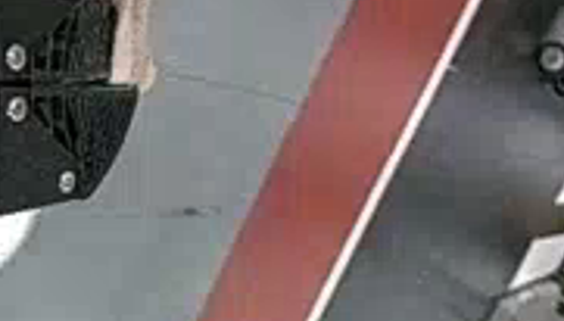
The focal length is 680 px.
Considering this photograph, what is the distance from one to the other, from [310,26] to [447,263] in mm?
2736

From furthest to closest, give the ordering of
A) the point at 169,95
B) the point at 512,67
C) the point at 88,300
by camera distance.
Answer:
the point at 512,67 → the point at 88,300 → the point at 169,95

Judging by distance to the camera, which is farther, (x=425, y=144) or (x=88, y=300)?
(x=425, y=144)

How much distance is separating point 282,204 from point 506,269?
3.842 metres

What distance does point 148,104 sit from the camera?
177.1 centimetres

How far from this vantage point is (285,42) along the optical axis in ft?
6.748

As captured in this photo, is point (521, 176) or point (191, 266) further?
point (521, 176)

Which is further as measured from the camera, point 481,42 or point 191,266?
point 481,42

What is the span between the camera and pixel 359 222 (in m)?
3.147

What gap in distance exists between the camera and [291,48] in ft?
6.862

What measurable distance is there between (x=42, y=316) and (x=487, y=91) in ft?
8.218

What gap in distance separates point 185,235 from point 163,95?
1.852 ft

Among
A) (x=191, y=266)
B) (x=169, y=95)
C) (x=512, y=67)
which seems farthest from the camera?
(x=512, y=67)

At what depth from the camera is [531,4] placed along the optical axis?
11.233 ft

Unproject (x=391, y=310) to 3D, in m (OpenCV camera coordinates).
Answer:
(0.644, 0.864, 4.019)

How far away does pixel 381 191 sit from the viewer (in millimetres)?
3154

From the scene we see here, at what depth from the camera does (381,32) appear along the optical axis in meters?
2.449

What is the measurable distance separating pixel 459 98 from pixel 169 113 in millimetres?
1876

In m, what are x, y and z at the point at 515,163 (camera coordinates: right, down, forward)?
(1.610, 0.026, 4.546)

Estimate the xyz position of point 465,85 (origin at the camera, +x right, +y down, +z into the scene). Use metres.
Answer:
(0.915, -0.369, 3.274)

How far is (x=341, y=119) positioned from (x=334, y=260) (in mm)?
833

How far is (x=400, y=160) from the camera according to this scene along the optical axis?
10.254ft

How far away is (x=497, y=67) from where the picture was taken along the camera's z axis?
11.363ft
